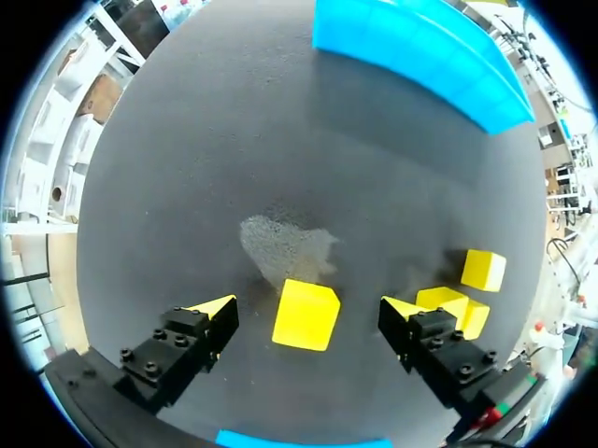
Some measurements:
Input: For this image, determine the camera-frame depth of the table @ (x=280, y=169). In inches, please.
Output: 4.8 in
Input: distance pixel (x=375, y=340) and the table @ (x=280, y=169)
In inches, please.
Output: 5.5 in
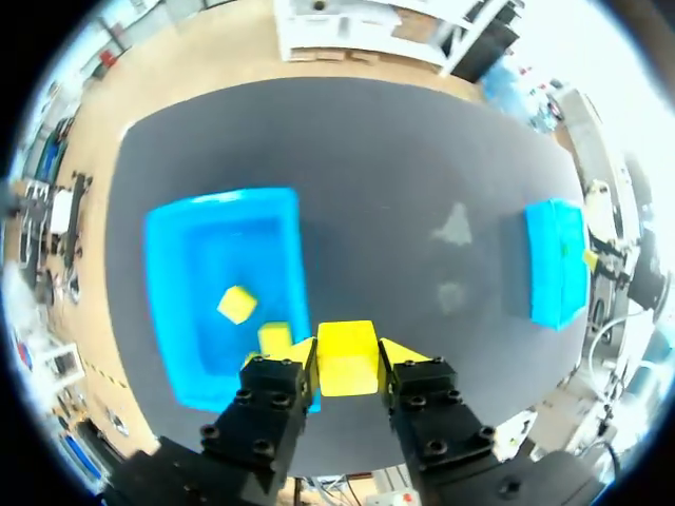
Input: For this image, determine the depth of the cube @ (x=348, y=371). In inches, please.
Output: 4.1 in
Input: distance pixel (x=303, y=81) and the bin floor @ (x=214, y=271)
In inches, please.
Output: 12.0 in
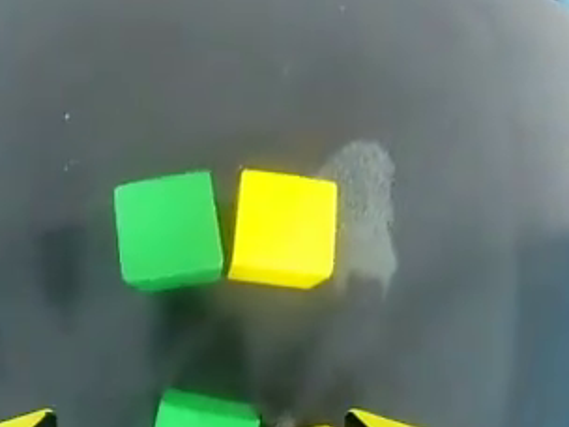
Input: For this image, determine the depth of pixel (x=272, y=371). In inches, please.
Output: 5.0 in
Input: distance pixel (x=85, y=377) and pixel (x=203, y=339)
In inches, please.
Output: 1.8 in
